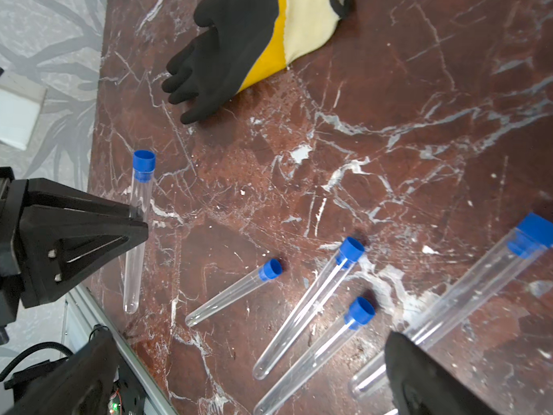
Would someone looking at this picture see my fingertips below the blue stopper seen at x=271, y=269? Yes
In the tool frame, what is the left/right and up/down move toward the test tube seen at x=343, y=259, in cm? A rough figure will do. Right: 7cm, down: 5cm
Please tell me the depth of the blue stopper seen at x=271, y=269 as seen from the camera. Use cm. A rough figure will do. 25cm
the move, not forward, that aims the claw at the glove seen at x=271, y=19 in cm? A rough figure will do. Right: 2cm, up: 11cm
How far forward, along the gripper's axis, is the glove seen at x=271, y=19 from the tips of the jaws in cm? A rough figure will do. 23cm
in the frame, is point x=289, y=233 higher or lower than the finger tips Higher
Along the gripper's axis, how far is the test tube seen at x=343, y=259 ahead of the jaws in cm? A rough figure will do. 10cm
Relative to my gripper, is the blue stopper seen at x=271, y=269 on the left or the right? Right
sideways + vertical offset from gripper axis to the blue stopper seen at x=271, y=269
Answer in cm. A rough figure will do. Right: 2cm, down: 8cm
